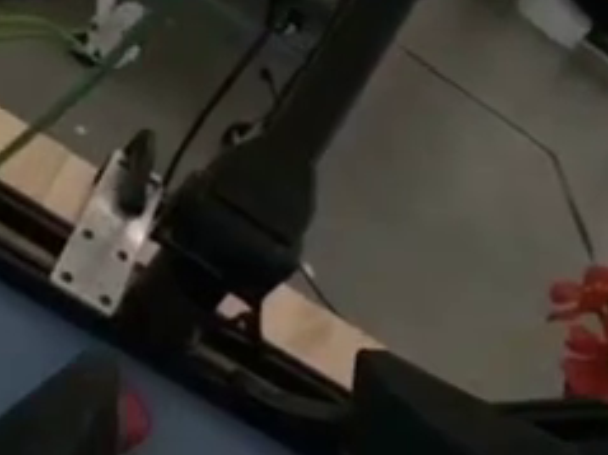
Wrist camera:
Q: Which lies at a shorter distance from the camera: pixel <16, 374> or pixel <492, 166>?
A: Pixel <16, 374>
Q: Range to pixel <184, 143>?
A: Approx. 8.3 feet
Q: Along the viewing direction, how far away is pixel <237, 39>?
A: Approx. 11.2 feet
Q: Estimate depth: pixel <606, 377>.
A: Approx. 1.0 feet
Q: Tell me the distance between pixel <400, 293> and pixel <184, 143>.
A: Approx. 2.8 feet
Q: is pixel <400, 293> further away than 5.2 feet from cam
A: Yes
